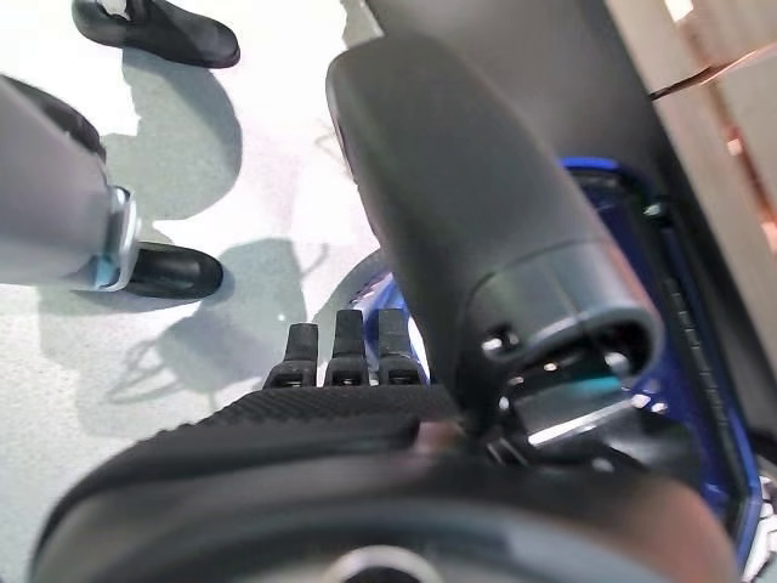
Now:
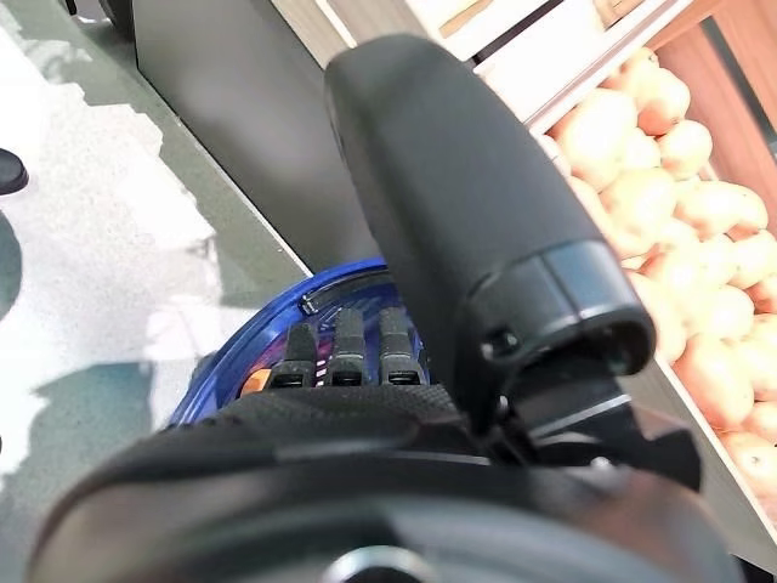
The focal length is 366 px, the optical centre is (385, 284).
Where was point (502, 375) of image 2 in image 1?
on the gripper
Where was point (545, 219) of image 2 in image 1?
on the gripper
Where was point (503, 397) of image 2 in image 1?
on the gripper
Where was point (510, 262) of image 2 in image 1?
on the gripper
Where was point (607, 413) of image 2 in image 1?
on the gripper
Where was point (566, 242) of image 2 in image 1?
on the gripper
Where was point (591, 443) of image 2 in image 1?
on the gripper
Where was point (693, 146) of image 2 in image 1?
out of view
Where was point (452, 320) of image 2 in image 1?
on the gripper
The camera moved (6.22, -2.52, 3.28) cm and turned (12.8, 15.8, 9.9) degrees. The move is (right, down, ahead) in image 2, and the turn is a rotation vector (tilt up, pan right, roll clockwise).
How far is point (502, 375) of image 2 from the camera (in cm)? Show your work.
Match in image 1: it moves with the camera, so can't triangulate
Depth by eye ≈ 5.6 cm
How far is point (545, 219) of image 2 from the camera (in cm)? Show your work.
Match in image 1: it moves with the camera, so can't triangulate
Depth by eye ≈ 5.8 cm
